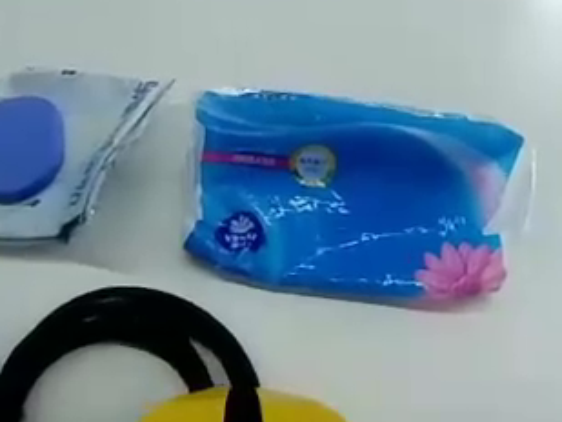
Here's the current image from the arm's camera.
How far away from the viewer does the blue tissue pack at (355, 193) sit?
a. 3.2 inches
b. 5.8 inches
b

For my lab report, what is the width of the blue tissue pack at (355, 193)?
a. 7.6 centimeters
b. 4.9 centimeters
a

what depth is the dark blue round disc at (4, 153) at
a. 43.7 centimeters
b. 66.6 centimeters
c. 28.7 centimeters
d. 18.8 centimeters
d

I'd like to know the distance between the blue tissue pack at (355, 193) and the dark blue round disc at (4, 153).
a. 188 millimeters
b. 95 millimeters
a

